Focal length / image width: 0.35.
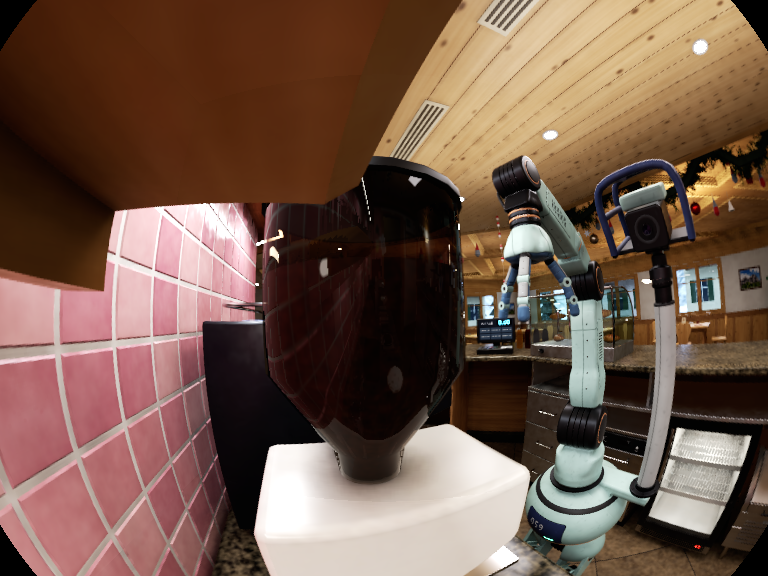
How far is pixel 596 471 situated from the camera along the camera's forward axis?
43.1 centimetres

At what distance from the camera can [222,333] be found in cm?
40.5

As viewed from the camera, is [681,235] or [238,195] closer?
[238,195]

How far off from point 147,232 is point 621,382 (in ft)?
7.760

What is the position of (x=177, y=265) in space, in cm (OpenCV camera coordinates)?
(-37.3, -4.1, 39.2)

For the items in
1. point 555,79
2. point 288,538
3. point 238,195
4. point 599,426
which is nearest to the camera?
point 238,195

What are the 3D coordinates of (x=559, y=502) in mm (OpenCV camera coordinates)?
(467, 571, 454)

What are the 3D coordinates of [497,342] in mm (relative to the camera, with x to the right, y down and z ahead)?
(970, 466, 2157)

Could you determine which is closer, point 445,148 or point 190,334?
point 190,334

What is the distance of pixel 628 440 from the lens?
0.889 m

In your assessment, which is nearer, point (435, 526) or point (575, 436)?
point (435, 526)

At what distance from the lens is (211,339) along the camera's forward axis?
398 millimetres

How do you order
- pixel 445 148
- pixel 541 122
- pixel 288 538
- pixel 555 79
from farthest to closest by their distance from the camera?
pixel 445 148
pixel 541 122
pixel 555 79
pixel 288 538

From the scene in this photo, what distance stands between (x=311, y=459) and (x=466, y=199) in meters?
2.089

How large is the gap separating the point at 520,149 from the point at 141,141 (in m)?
1.655

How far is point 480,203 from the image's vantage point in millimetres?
2062

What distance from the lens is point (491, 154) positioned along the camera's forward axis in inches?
53.03

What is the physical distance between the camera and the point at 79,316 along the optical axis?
14.2 centimetres

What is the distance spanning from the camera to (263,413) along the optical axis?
1.341 ft

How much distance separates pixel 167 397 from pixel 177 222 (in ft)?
0.997

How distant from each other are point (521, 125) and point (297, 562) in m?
1.558

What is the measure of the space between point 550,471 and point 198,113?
979 millimetres

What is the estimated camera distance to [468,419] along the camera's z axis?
2.686 meters
